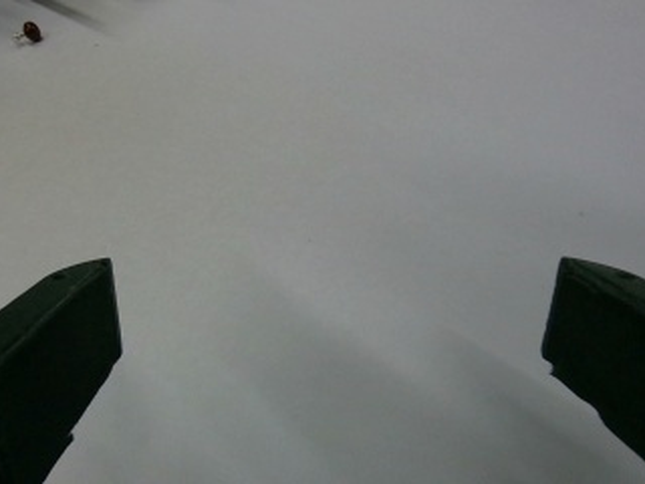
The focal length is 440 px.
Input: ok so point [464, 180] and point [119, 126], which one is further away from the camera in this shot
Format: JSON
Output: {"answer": "point [119, 126]"}
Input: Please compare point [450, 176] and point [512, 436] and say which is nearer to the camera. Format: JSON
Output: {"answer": "point [512, 436]"}
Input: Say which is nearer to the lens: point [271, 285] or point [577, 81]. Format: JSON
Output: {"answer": "point [271, 285]"}
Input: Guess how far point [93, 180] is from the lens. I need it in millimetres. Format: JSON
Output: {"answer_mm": 179}
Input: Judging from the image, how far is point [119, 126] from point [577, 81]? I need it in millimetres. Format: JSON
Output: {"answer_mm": 198}
